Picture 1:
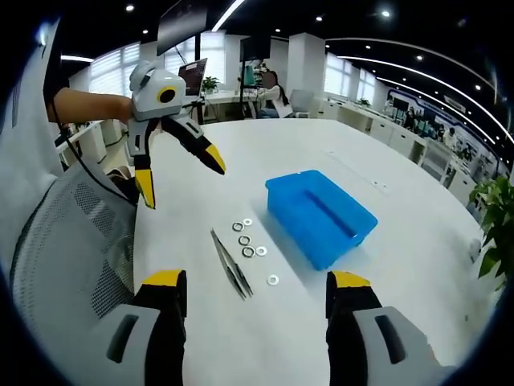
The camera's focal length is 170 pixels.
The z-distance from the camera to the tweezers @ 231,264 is 0.216 m.
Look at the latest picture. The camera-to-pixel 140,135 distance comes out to 0.177 m.
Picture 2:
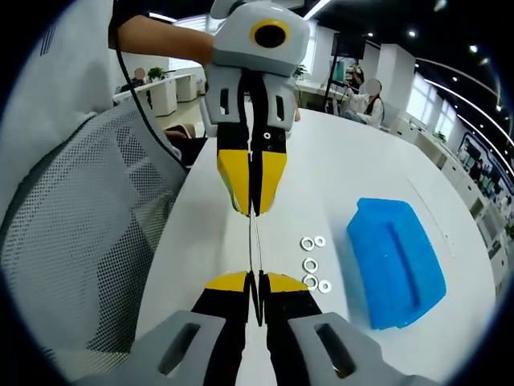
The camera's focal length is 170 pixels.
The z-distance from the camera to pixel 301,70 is 2.409 m.
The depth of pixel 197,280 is 0.153 m.
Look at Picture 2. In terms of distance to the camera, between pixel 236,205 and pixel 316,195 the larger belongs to pixel 316,195.
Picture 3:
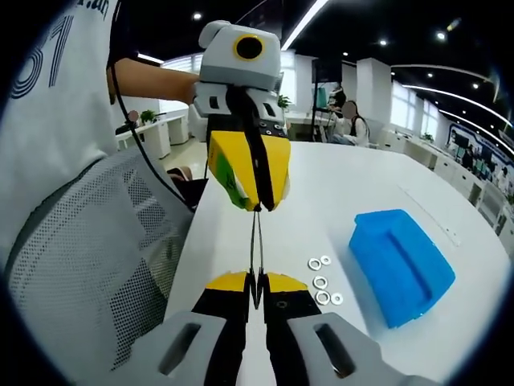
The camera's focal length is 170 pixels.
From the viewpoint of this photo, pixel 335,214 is 0.297 m away.
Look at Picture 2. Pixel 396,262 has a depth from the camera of 0.175 m.
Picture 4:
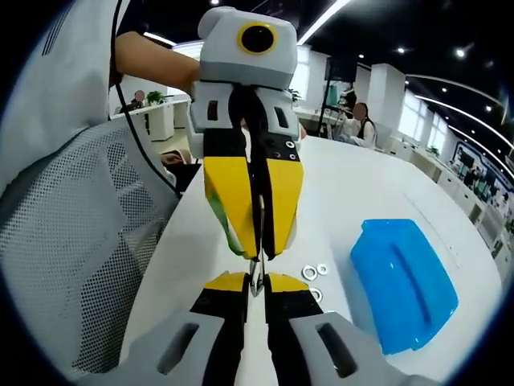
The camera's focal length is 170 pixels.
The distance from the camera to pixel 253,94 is 0.118 m.
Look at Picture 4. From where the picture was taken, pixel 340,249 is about 0.204 m away.
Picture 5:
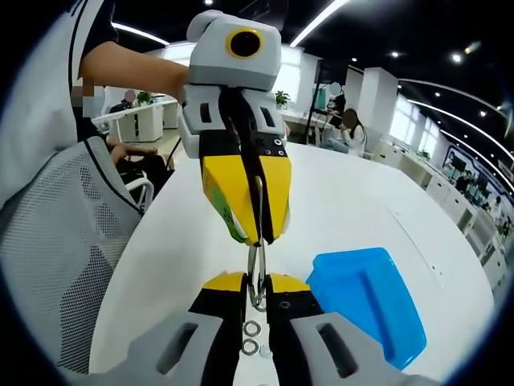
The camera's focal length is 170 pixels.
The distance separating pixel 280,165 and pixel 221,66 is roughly 0.093 m.
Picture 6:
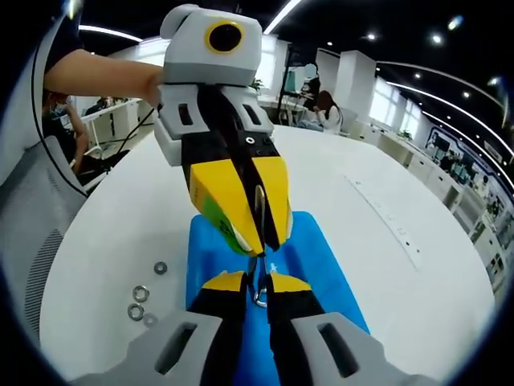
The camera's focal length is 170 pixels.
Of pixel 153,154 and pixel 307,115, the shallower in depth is pixel 153,154.
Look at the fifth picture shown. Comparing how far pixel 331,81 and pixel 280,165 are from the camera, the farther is pixel 331,81.
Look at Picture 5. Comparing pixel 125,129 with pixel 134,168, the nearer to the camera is pixel 134,168.
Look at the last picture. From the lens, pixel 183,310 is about 0.121 m away.
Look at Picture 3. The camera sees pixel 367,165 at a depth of 0.547 m.
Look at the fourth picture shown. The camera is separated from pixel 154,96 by 2.610 m.
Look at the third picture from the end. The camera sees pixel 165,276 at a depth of 0.146 m.
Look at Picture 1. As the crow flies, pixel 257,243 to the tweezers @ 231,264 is 0.053 m.
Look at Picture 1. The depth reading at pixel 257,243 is 0.248 m.
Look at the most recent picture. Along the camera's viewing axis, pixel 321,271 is 0.140 m out.
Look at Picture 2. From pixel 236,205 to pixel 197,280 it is 0.100 m.
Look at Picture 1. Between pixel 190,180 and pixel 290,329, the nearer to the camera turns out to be pixel 290,329.
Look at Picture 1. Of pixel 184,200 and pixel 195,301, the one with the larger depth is pixel 184,200.
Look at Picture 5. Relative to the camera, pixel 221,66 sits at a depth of 0.101 m.
